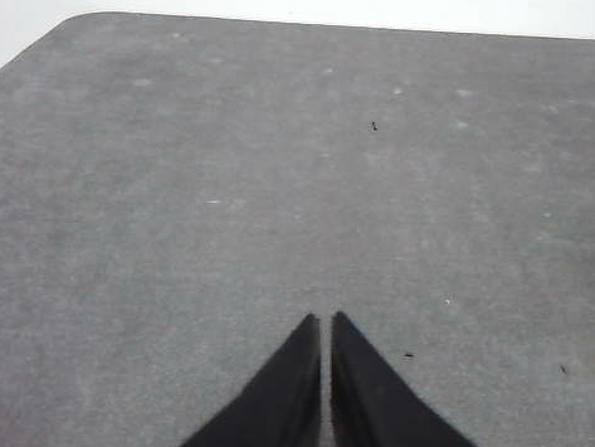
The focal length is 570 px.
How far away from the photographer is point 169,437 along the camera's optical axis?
0.24m

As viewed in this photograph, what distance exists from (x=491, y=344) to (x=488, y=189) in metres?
0.15

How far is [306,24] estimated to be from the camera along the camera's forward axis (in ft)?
2.25

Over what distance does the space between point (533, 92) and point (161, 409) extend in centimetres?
45.9

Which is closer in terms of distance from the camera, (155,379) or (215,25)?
(155,379)

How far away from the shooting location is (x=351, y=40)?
25.37 inches

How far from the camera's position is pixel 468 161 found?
42.6 cm

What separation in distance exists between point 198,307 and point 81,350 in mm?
56

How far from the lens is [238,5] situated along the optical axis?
67.8cm

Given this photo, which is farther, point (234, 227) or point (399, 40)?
point (399, 40)

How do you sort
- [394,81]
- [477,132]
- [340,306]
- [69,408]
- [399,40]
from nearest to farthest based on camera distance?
1. [69,408]
2. [340,306]
3. [477,132]
4. [394,81]
5. [399,40]

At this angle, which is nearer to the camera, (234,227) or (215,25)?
(234,227)

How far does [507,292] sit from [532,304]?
0.01 meters

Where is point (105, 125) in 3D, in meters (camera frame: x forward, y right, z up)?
(0.450, -0.149, 0.077)

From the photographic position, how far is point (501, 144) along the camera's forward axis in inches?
17.79

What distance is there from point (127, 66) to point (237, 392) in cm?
39.7

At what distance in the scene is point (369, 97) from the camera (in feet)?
1.69

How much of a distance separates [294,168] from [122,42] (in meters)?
0.31

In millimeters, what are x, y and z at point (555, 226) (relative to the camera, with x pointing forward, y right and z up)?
(362, 166, -2)

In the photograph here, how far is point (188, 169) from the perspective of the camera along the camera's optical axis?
402mm

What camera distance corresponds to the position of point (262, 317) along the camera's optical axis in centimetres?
28.9

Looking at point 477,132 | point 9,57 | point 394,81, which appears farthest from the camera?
point 9,57

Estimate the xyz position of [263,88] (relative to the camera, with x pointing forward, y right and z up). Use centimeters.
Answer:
(52.2, -3.1, 12.4)
